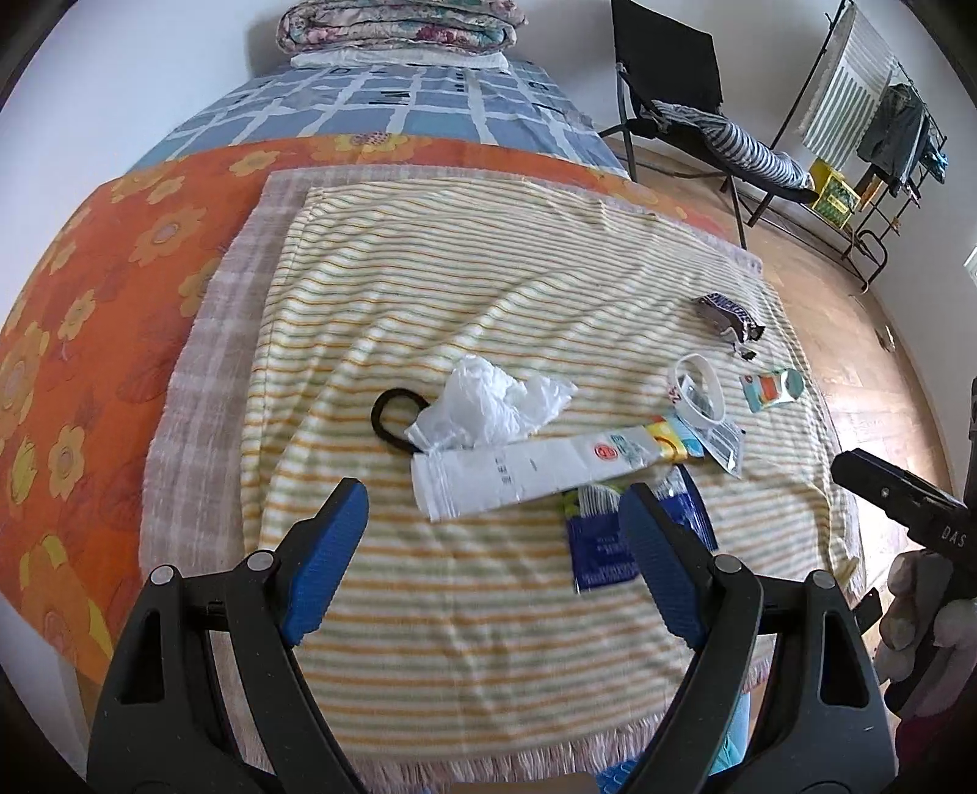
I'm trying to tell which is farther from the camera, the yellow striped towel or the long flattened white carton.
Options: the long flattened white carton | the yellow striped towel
the yellow striped towel
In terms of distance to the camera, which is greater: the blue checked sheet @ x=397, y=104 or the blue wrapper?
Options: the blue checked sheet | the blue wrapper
the blue checked sheet
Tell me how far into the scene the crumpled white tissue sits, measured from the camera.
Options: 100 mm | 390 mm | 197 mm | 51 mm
197 mm
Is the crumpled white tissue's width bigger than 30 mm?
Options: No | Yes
Yes
